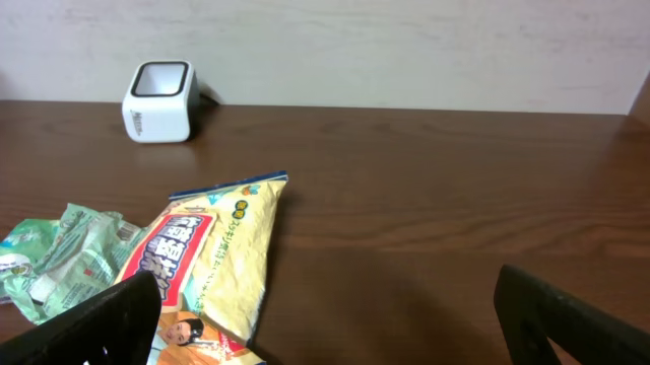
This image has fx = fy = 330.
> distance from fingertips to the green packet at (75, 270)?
The gap between the jaw tips and the green packet at (75, 270) is about 23.2 cm.
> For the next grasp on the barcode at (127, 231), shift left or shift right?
In this image, the barcode at (127, 231) sits on the gripper's left.
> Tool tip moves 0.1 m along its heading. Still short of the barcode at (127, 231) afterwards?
Yep
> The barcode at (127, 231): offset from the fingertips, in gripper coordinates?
The fingertips will meet the barcode at (127, 231) after a gripper-frame move of 17.6 cm to the left, 9.2 cm down and 17.5 cm forward.
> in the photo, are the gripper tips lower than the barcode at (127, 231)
Yep.
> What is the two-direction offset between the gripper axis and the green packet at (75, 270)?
To center the green packet at (75, 270) on the tool axis, the gripper moves 18.1 cm to the left and 8.7 cm down.
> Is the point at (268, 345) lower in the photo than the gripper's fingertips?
Yep.
